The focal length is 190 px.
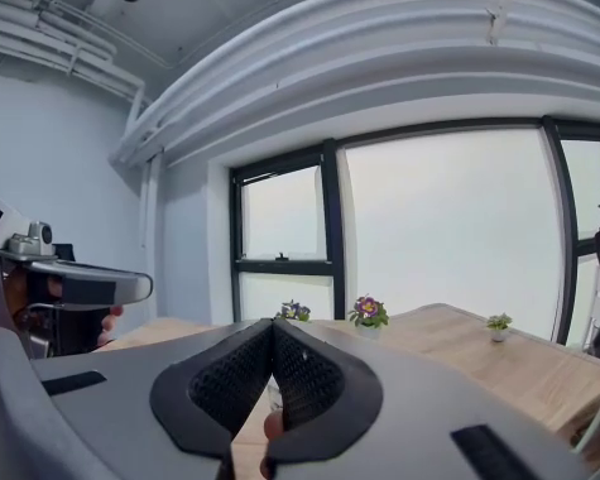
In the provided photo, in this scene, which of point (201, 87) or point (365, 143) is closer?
point (201, 87)

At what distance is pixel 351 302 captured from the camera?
1297mm

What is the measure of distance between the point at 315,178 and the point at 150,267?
1.663 meters

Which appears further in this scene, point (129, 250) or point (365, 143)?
point (129, 250)

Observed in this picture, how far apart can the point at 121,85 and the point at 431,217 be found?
2.960 metres

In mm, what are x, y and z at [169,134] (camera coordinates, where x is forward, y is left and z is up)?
(1172, 1020, 843)

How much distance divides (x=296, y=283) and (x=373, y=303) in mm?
901

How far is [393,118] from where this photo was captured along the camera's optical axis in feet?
3.251

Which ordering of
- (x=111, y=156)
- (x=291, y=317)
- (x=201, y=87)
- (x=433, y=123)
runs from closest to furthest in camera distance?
(x=291, y=317)
(x=201, y=87)
(x=433, y=123)
(x=111, y=156)

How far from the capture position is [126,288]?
0.120 meters

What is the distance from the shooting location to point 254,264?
1544mm

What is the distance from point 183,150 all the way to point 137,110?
2.131ft

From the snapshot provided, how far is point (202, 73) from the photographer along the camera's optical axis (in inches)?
28.21

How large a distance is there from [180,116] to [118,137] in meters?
1.144

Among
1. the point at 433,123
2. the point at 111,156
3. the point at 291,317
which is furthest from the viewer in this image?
the point at 111,156

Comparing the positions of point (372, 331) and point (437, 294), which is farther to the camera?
point (437, 294)

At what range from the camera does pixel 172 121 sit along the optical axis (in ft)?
3.489

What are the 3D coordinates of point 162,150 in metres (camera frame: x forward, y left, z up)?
(1.458, 1.335, 0.875)

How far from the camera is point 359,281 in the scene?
1.300 meters

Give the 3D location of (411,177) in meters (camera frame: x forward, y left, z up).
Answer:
(1.142, -0.734, 0.395)

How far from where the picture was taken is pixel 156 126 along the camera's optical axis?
1.144m

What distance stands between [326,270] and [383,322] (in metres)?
0.751

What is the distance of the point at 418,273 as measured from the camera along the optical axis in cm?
114.9
